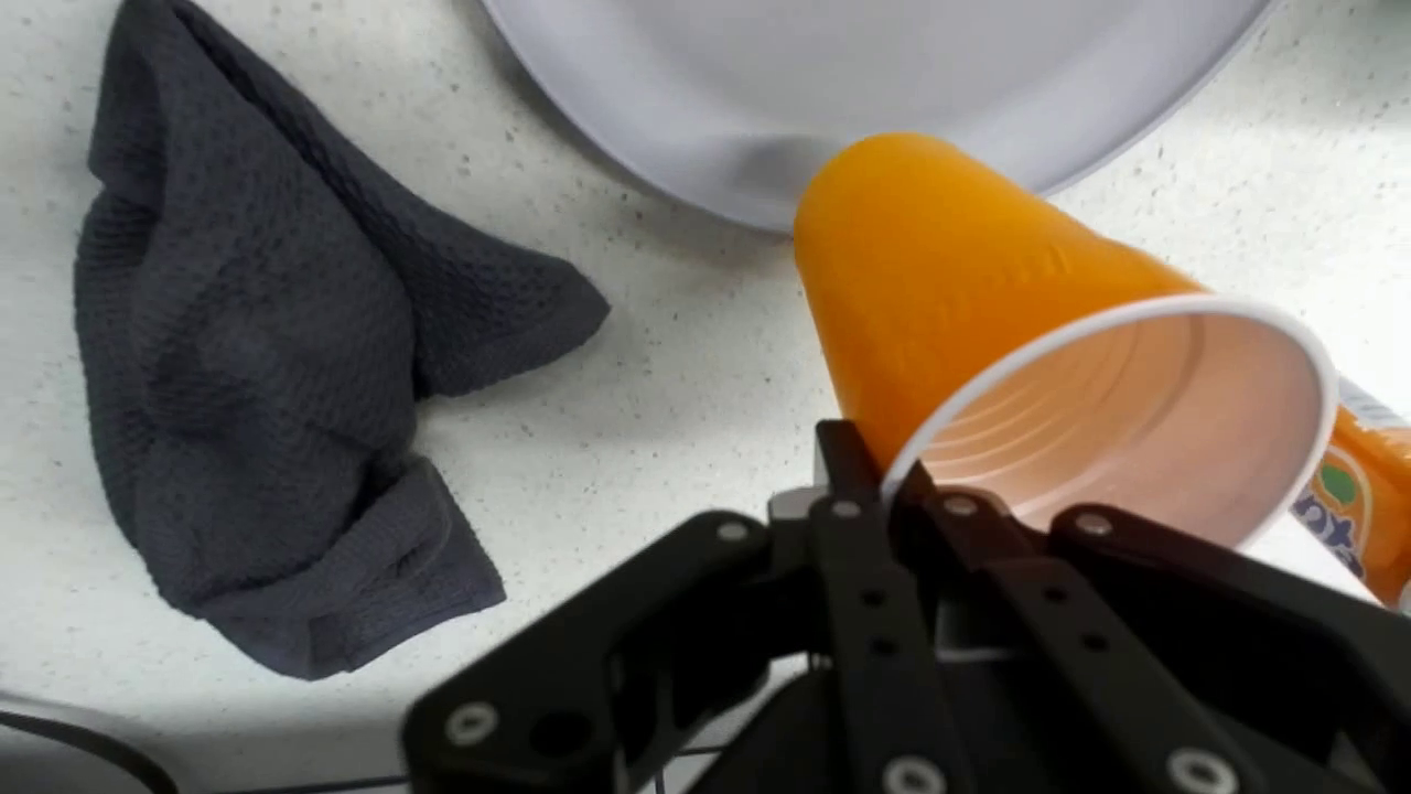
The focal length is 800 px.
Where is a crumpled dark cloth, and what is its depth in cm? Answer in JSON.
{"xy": [243, 353], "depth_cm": 22.4}
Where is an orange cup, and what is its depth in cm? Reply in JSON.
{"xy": [947, 243], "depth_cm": 16.0}
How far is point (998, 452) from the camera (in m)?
0.206
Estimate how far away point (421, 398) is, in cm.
30.4
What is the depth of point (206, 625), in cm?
36.6
